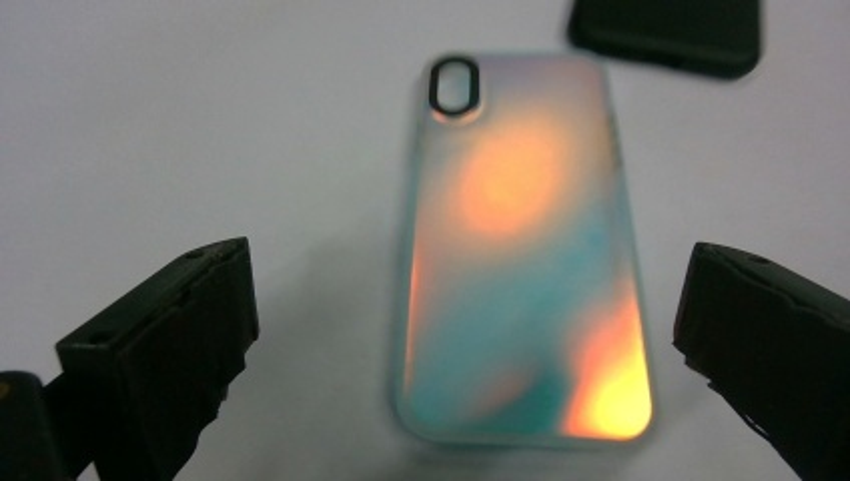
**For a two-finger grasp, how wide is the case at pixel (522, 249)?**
Approximately 8cm.

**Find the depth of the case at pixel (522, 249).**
Approximately 15cm.

